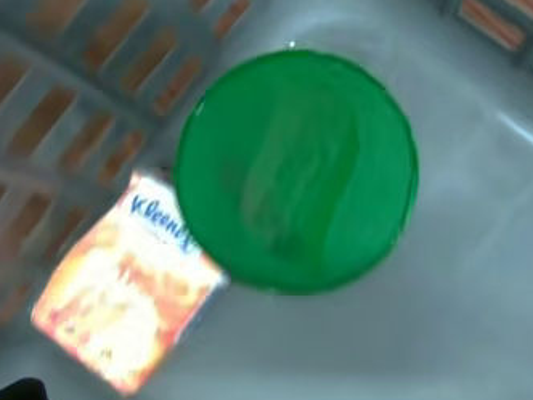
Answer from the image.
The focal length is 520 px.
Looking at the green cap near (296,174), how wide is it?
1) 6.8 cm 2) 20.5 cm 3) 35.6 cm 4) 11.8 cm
1
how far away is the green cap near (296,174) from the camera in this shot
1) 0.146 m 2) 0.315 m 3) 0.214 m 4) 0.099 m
1
